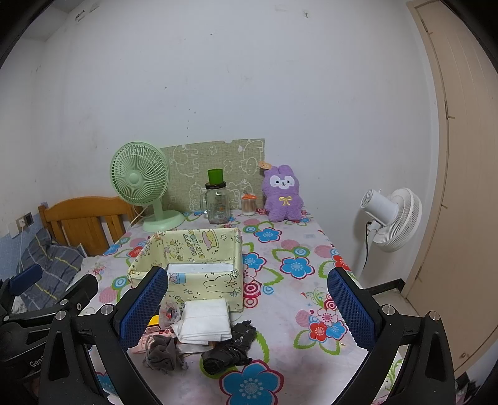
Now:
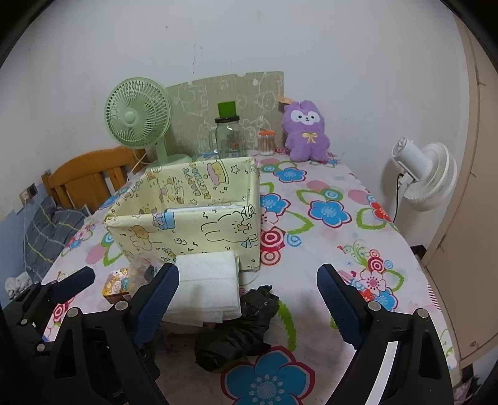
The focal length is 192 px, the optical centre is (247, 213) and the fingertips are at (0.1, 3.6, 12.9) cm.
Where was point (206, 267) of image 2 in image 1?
[208, 309]
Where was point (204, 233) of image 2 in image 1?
[205, 287]
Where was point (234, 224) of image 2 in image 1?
[225, 281]
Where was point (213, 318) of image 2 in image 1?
[215, 338]
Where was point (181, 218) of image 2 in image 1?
[190, 277]
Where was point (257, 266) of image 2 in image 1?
[241, 308]
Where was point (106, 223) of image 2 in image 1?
[131, 276]
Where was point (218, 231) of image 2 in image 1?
[215, 285]
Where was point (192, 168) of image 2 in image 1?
[190, 234]
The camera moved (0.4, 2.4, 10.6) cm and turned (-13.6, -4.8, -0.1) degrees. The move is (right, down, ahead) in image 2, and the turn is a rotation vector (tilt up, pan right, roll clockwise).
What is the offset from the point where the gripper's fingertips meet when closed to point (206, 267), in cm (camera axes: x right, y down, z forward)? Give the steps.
In image 1: (208, 309)
Lens distortion: too large to triangulate
Depth by eye ~ 17.7 cm
Right of the camera ~ -4.0 cm
Down from the camera ~ 5.2 cm
Offset = (right, down, depth) - fingertips = (-4.0, 5.2, 17.7) - (0.1, 3.6, 12.9) = (-4.1, 1.6, 4.8) cm
Between the fingers? no
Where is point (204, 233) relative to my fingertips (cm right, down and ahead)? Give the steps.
In image 1: (205, 287)
Lens distortion: too large to triangulate
Depth by eye ~ 19.6 cm
Right of the camera = (x - centre x) * depth / focal length = (204 - 247) * 19.6 / 192 = -4.4 cm
Down from the camera = (y - centre y) * depth / focal length = (233 - 213) * 19.6 / 192 = 2.0 cm
Offset = (right, down, depth) - fingertips = (-4.4, 2.0, 19.6) - (0.1, 3.6, 12.9) = (-4.5, -1.6, 6.7) cm
Between the fingers? no
